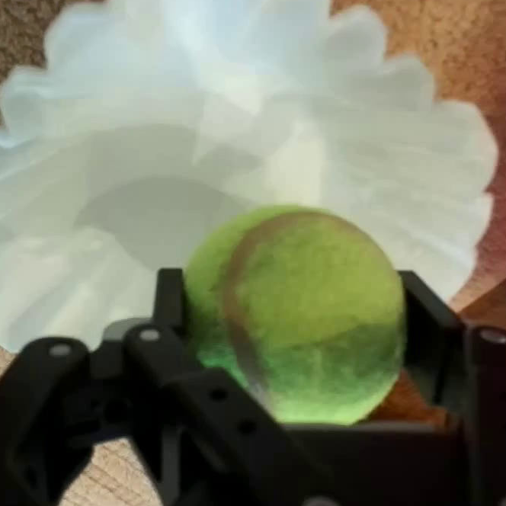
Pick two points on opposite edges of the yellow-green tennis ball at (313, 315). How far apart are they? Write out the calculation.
True size ≈ 5.4 cm
Edge pixels: (189, 311), (404, 318)
Size in the image = sqrt((404 - 189)^2 + (318 - 311)^2) = 215 px
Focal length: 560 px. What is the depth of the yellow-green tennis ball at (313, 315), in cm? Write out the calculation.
Depth = focal length * true size / size in the image = 560 * 5.4 / 215 = 14.1 cm
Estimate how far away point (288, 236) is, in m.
0.144
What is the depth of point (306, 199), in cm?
19.6
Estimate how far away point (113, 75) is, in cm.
14.3
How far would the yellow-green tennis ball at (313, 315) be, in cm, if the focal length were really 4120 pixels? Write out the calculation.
Depth = focal length * true size / size in the image = 4120 * 5.4 / 215 = 103.5 cm
